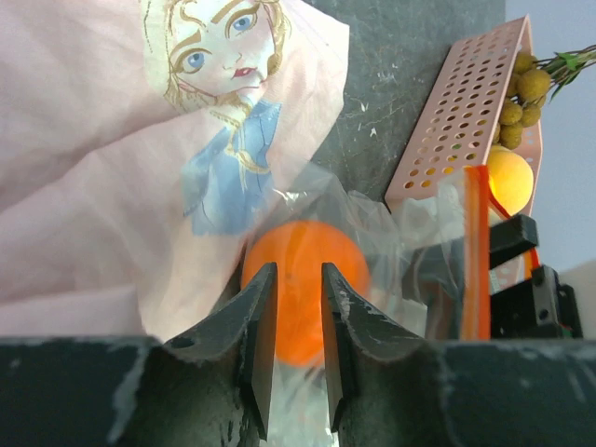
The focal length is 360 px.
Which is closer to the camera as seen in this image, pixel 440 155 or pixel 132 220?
pixel 132 220

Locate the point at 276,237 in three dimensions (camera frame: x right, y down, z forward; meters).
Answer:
(-0.015, 0.008, 0.203)

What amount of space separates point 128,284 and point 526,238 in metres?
0.195

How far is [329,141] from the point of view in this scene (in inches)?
10.67

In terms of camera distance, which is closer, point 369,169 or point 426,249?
point 426,249

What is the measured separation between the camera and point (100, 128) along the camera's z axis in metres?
0.133

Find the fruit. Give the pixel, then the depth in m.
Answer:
(306,237), 0.204 m

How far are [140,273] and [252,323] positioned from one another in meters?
0.071

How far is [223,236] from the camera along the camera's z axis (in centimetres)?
19.4

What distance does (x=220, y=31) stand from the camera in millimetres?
149

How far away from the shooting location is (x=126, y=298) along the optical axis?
0.117 metres

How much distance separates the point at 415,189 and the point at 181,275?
0.720 feet

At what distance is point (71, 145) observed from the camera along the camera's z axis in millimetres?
128

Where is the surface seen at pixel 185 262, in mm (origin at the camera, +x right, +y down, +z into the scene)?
(-56, 19, 173)

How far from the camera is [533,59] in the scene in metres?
0.363

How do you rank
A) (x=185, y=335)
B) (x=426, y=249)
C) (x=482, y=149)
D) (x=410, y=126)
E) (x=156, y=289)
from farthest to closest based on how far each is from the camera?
(x=410, y=126) → (x=482, y=149) → (x=426, y=249) → (x=156, y=289) → (x=185, y=335)

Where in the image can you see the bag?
(410,223)

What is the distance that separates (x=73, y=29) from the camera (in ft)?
0.389
